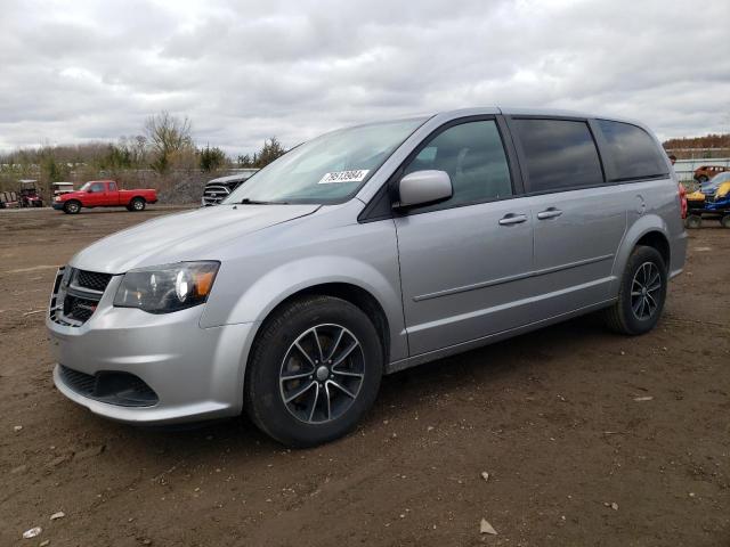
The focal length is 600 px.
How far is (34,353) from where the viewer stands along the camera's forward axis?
4.83 meters

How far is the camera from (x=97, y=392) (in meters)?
2.84

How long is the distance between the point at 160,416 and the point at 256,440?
0.66 meters

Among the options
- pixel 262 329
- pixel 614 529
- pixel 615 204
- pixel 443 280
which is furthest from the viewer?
pixel 615 204

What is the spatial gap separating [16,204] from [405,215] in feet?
139

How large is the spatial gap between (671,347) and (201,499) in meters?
3.68

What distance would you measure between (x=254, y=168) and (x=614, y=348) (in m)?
41.2

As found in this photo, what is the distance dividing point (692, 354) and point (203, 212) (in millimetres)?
3619

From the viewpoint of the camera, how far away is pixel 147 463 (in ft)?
9.81

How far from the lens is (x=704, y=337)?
4820mm

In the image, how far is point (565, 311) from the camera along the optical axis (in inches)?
165

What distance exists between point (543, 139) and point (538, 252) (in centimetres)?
85

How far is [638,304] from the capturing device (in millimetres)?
4828

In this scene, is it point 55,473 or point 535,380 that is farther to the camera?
point 535,380

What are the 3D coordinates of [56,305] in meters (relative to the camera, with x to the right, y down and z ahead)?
(-1.66, 0.18, 3.23)

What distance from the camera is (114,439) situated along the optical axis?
3.25 meters

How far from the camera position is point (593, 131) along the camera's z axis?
15.1 feet

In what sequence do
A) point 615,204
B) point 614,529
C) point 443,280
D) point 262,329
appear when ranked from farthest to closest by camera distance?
point 615,204
point 443,280
point 262,329
point 614,529

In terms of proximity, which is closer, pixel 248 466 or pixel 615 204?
pixel 248 466

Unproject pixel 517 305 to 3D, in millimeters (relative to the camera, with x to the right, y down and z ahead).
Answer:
(973, 208, 3826)

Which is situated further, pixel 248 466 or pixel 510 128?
pixel 510 128

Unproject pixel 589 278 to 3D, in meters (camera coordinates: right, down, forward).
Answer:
(1.61, 0.04, 4.31)

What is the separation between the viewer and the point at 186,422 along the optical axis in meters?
2.73
